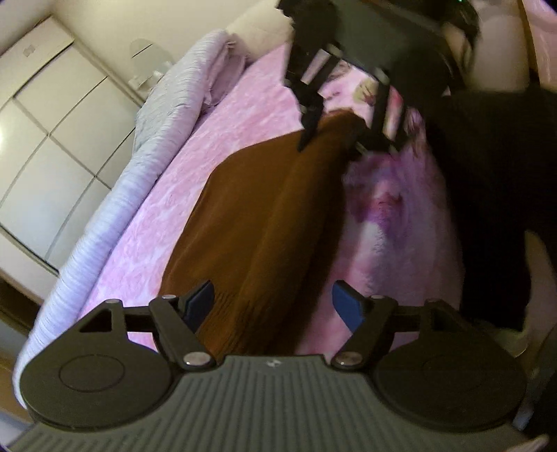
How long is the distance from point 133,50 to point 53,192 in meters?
1.274

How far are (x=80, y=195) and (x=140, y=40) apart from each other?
1.283 metres

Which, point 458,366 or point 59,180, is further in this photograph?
point 59,180

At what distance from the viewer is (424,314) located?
75 mm

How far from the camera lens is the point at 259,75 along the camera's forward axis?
0.911 metres

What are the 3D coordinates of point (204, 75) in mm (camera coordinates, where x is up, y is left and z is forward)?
(636, 307, 975)

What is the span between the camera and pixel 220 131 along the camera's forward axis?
0.694 metres

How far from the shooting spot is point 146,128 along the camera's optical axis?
1.220 metres

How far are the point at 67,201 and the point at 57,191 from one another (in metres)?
0.114

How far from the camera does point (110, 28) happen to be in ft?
4.304

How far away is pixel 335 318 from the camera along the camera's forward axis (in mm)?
159

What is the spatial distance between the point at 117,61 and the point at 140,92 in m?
0.431

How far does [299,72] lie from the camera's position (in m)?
0.225

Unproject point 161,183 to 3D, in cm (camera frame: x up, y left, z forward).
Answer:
(12.8, 38.9, 82.3)

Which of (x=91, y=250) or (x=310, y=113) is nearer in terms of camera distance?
(x=310, y=113)

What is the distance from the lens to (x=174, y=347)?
6.3cm

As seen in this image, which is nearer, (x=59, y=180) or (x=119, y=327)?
(x=119, y=327)

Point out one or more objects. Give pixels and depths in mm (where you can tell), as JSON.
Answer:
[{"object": "brown knitted garment", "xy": [250, 222]}, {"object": "pale ribbed quilt", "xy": [104, 215], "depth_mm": 762}]
